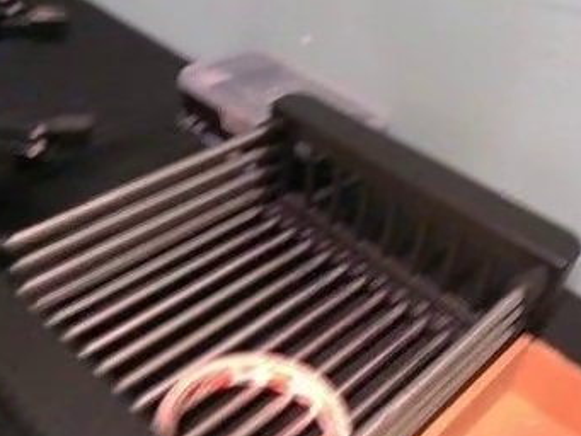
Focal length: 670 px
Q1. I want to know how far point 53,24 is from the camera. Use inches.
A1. Around 15.4 inches.

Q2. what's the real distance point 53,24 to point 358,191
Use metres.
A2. Around 0.205 metres.

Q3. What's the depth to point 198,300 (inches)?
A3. Around 16.0 inches.

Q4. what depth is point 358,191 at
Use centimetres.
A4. Around 44.0 centimetres.

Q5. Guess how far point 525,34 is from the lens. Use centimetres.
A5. Around 41.4 centimetres.

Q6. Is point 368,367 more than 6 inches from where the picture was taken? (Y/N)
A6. Y.

